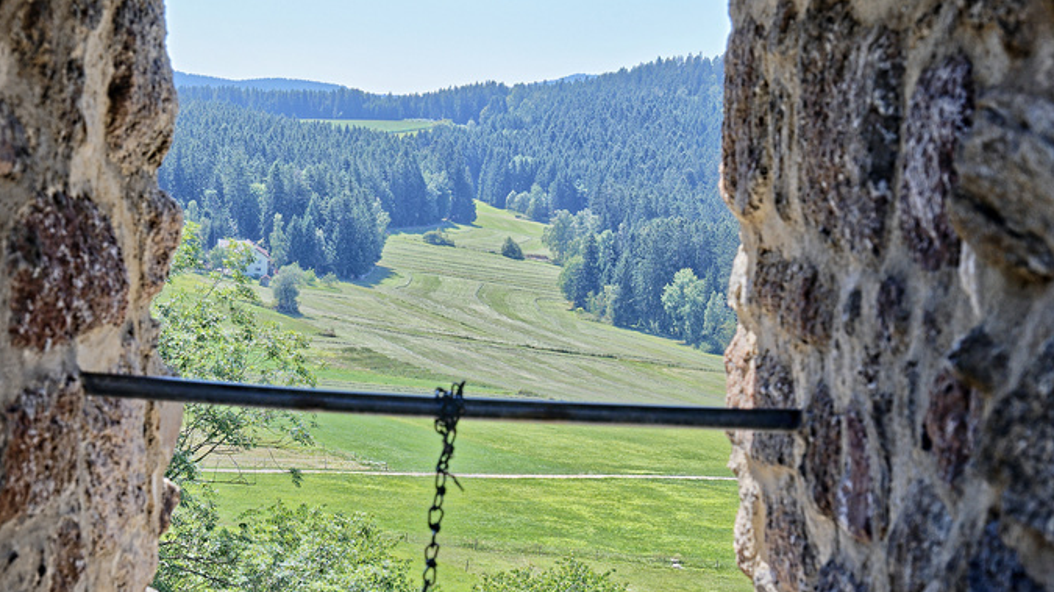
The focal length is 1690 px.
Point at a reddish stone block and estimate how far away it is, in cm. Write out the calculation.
Location: (63, 274)
Edge pixels: (47, 350), (78, 196)
Size in the image = sqrt((78 - 47)**2 + (350 - 196)**2) = 157 px
Real size ~ 15.3 cm
Distance from the camera = focal length * real size / size in the image = 1690 * 15.3 / 157 = 164.7 cm
